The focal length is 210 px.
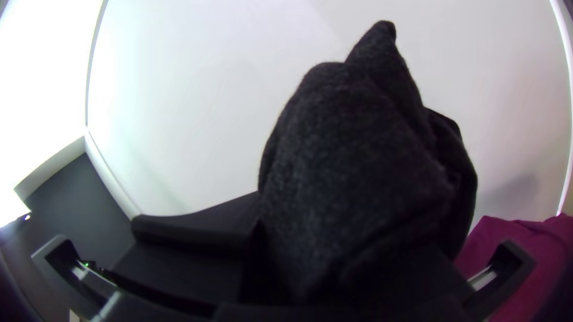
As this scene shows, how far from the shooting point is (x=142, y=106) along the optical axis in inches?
20.44

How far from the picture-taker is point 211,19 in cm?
33.2

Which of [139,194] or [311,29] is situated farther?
[139,194]

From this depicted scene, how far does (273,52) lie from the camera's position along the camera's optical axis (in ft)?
1.09

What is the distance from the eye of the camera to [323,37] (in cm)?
29.4

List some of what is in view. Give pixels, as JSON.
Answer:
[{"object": "dark cloth", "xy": [358, 155]}]

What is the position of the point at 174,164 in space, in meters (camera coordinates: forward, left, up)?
(0.586, 0.362, -0.091)

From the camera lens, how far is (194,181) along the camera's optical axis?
58.9cm

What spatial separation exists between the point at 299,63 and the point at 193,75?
0.788ft

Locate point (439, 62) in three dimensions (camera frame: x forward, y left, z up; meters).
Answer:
(0.244, -0.242, 0.119)

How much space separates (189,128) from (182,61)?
17.6 centimetres

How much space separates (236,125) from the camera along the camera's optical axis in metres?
0.43

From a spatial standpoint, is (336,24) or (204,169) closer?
(336,24)

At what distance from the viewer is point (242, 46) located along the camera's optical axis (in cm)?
34.4

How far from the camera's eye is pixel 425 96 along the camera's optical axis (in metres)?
0.28

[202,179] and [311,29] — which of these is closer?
[311,29]

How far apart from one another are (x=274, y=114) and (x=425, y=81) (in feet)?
0.92

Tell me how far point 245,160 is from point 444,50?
0.47m
